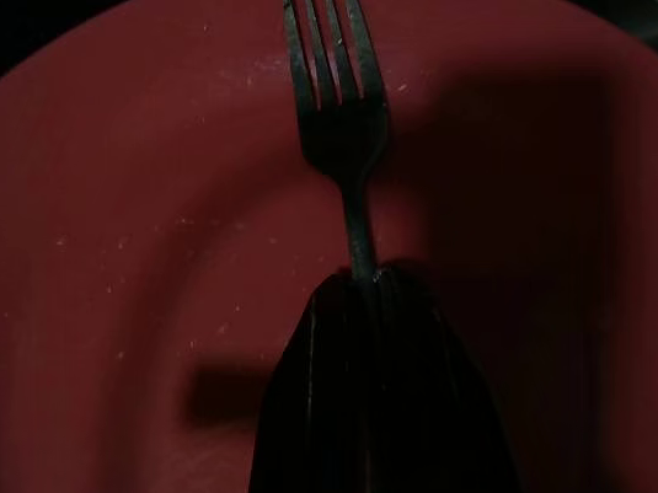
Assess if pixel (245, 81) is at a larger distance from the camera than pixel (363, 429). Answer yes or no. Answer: Yes.
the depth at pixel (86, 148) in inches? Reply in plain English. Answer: Estimated at 4.6 inches.
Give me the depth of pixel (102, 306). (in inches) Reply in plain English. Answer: Pixel (102, 306) sits about 4.7 inches away.
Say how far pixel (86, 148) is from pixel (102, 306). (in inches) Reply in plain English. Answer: About 1.5 inches.
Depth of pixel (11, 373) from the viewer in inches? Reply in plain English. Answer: Roughly 4.4 inches.
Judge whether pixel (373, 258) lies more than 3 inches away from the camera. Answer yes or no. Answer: Yes.
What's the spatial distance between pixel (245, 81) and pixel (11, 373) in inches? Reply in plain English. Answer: Estimated: 3.3 inches.
